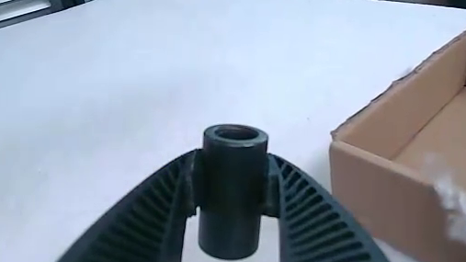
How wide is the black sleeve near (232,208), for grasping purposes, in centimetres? 2.0 centimetres
